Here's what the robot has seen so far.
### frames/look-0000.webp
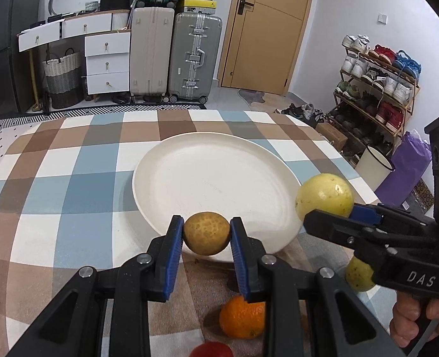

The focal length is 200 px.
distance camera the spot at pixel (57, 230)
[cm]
17.0 cm
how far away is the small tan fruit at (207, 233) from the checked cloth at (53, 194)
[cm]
24.3 cm
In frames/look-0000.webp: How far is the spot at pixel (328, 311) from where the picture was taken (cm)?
4.7 cm
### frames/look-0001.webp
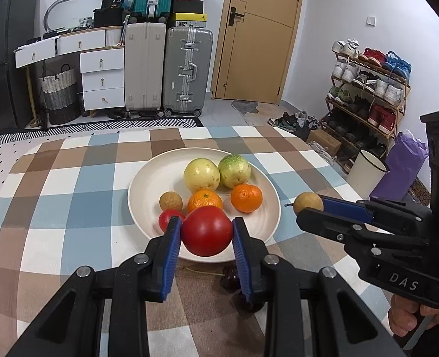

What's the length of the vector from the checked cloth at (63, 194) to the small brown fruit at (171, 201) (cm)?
20.0 cm
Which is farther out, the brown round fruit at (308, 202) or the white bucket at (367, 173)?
the white bucket
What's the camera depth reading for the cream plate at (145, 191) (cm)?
29.0 cm
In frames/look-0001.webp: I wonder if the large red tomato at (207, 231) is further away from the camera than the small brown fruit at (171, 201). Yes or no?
no
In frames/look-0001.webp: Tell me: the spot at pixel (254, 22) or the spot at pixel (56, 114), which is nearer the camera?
the spot at pixel (56, 114)
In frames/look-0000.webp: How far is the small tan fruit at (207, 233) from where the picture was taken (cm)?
11.2 cm
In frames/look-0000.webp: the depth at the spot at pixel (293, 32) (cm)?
206.0 cm
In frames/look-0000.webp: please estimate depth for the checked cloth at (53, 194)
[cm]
20.1 cm
